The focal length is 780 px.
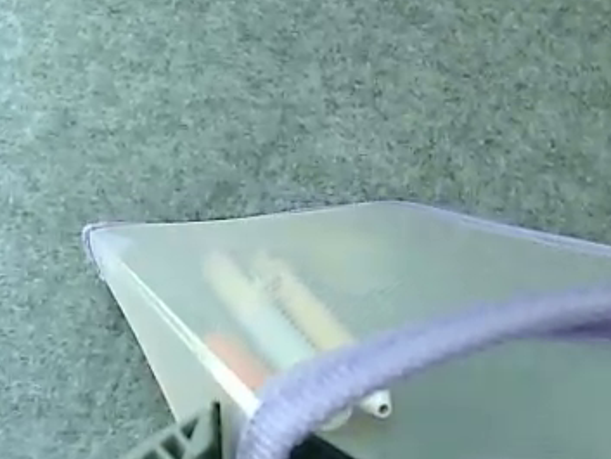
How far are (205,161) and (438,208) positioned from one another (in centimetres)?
9.9

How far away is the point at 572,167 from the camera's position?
349 millimetres

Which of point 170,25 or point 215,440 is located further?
point 170,25

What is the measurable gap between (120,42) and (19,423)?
0.166 meters

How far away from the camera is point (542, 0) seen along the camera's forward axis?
383mm

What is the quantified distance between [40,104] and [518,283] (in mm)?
207

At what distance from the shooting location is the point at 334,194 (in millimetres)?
328

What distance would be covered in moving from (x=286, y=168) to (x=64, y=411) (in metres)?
0.131

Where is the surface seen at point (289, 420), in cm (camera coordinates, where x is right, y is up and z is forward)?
(-0.2, -2.7, 10.7)

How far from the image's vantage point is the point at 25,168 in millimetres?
313

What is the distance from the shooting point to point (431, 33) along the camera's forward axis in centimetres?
36.7

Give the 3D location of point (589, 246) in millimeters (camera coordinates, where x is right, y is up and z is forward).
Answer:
(119, -8, 332)

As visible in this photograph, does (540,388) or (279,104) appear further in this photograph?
(279,104)

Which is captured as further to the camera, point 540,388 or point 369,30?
point 369,30

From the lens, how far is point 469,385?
0.937 feet

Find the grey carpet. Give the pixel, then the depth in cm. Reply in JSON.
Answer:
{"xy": [499, 127], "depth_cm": 35.2}

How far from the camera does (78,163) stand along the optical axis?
12.48 inches

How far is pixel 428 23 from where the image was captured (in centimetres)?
36.9
